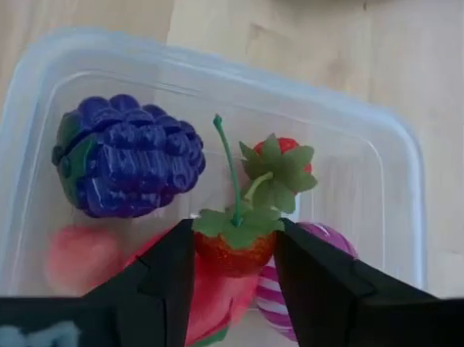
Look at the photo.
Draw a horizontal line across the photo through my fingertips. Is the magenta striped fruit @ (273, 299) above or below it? below
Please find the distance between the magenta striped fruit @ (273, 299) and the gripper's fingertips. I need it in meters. roughly 0.046 m
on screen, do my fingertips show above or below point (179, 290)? above
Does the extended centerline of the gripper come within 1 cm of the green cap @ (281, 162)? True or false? false
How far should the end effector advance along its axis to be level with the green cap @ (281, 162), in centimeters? roughly 4.6 cm
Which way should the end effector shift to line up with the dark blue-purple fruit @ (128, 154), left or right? left
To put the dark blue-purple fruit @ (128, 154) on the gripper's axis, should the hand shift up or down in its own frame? up
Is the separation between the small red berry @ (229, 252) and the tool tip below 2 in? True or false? true
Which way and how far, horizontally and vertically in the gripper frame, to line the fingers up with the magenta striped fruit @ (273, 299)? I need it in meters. 0.020 m right; 0.040 m down
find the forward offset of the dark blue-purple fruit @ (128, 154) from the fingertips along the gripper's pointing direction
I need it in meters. roughly 0.009 m
